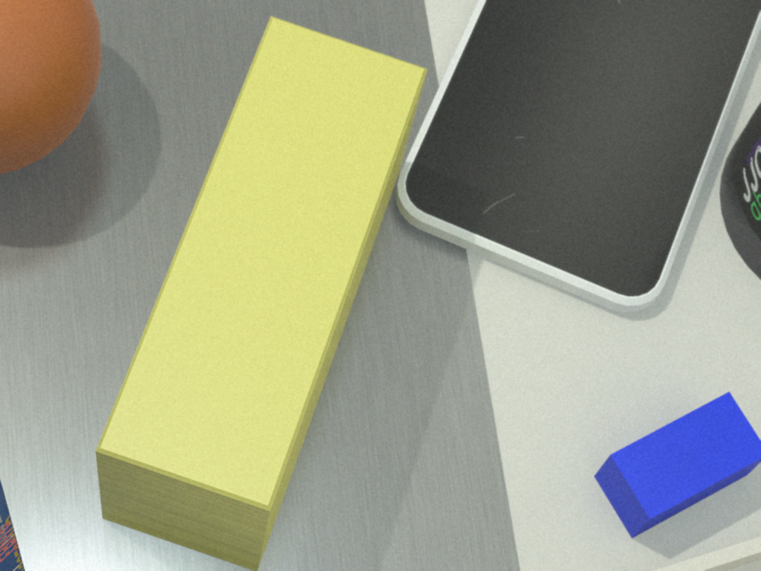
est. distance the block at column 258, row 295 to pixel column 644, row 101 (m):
0.15
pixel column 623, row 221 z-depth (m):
0.51
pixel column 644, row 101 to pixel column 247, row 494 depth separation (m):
0.11
